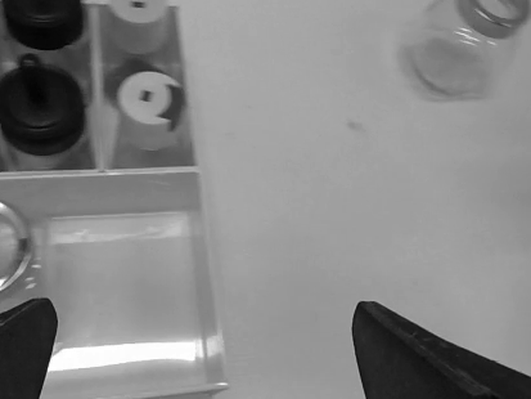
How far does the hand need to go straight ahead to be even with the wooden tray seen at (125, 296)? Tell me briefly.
Roughly 151 mm.
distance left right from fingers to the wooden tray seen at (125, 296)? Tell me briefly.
74 mm left, roughly.
